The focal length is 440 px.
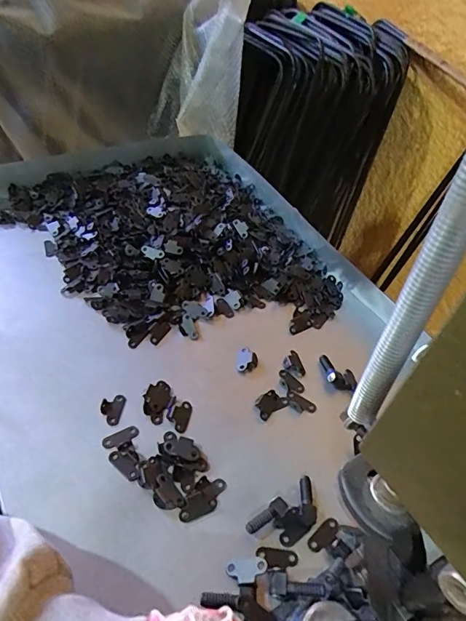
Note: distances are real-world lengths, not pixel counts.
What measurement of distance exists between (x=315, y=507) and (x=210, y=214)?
35.9 cm

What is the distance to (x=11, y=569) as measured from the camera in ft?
0.686

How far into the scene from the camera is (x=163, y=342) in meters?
0.433

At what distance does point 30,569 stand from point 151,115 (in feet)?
3.793

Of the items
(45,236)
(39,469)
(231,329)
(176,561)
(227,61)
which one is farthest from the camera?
(227,61)

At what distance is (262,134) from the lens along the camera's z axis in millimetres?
1072

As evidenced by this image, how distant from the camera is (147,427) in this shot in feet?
1.212

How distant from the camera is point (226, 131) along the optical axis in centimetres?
107.4

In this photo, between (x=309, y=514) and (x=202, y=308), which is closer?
(x=309, y=514)

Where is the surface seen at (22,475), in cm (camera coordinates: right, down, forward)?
(-15.9, 12.4, 33.3)

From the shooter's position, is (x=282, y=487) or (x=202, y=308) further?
(x=202, y=308)

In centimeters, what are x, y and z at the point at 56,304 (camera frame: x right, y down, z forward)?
(-18.4, -0.6, 46.0)

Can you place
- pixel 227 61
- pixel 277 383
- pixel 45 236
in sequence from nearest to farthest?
pixel 277 383 < pixel 45 236 < pixel 227 61

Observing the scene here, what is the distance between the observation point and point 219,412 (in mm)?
385

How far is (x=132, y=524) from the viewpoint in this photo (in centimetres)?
31.5

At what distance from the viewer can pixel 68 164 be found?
23.52 inches

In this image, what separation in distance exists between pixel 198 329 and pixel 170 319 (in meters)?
0.030

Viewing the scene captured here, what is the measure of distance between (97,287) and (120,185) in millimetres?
177

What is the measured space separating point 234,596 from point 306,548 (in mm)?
62

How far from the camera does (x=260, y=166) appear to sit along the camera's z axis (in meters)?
1.107

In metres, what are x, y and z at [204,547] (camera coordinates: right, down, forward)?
(-0.020, 0.165, 0.307)

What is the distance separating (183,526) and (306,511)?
0.090 m

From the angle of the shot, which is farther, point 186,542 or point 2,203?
point 2,203
